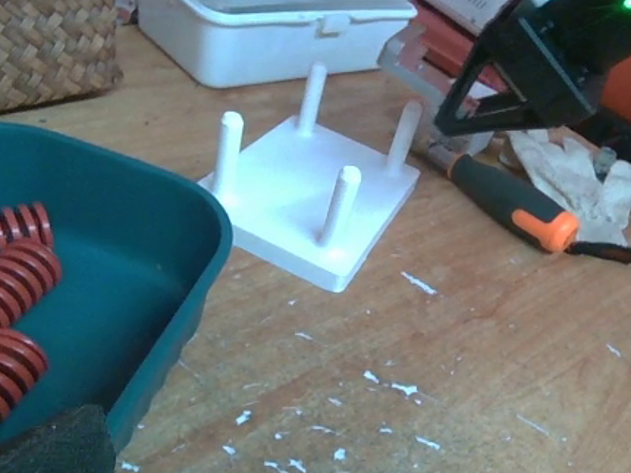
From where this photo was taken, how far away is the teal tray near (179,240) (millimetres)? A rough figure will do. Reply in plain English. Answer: Maybe 318mm.
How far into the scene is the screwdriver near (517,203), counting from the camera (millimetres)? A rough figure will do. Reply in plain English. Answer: Around 440mm.
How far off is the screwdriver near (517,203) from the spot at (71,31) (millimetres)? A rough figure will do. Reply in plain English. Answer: 349mm
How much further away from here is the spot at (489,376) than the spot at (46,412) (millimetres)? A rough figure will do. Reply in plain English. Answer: The spot at (489,376) is 68mm farther back.
